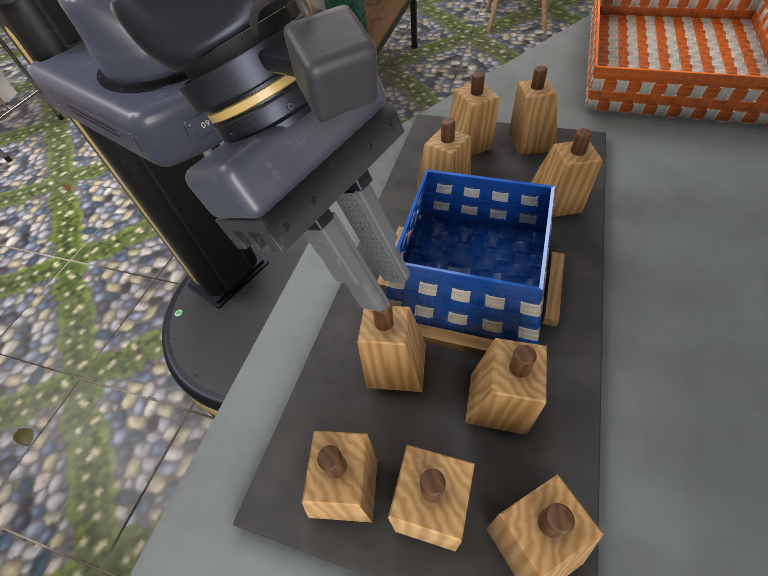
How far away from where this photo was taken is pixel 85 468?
114.7 centimetres

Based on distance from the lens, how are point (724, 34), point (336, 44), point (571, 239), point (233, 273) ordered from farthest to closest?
point (233, 273) → point (724, 34) → point (571, 239) → point (336, 44)

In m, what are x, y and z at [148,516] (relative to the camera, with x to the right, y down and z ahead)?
(-0.595, 0.578, 1.062)

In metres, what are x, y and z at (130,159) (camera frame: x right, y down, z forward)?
(-0.462, -0.234, 0.765)

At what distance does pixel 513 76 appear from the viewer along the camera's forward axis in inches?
28.82

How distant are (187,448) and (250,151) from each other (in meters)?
1.194

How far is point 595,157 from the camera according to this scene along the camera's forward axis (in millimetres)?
452

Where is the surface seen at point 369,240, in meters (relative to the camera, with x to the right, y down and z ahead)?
(-0.009, -0.031, 0.273)

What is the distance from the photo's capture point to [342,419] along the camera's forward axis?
38.9 cm

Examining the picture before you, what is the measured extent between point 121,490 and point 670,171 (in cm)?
138.5

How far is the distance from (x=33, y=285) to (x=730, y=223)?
2019 mm

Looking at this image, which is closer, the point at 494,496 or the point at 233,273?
the point at 494,496

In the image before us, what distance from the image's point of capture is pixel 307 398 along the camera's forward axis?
40.4 centimetres

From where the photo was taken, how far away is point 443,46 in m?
2.374

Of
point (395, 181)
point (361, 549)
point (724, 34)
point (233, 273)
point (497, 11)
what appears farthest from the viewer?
point (497, 11)

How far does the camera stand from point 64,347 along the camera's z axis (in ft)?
4.549

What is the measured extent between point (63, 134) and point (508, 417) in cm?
268.5

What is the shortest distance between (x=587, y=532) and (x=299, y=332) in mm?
316

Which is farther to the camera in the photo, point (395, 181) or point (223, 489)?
point (395, 181)

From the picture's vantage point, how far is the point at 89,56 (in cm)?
59.5

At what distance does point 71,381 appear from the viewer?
130.9cm

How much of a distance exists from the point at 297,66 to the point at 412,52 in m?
2.562

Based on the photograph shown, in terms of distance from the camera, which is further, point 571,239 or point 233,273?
point 233,273
